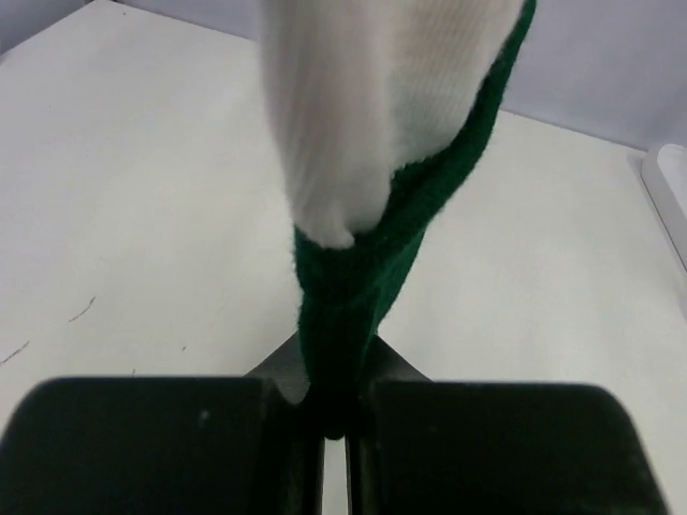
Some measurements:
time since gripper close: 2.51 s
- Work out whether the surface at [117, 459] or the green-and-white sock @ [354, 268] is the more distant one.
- The green-and-white sock @ [354, 268].
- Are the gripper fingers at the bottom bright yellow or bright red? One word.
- Neither
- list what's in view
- A green and white piece of fabric, two dark gripper fingers, a white tabletop with a few dark marks, a pale grey surface behind it, and part of a white object at the right edge.
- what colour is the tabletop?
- The tabletop is white.
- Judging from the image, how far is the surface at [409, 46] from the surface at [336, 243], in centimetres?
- approx 3cm
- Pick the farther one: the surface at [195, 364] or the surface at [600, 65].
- It would be the surface at [600, 65].
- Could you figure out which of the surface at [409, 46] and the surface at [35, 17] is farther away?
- The surface at [35, 17], I'd say.
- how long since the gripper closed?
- It's been 2.51 s since the gripper closed.
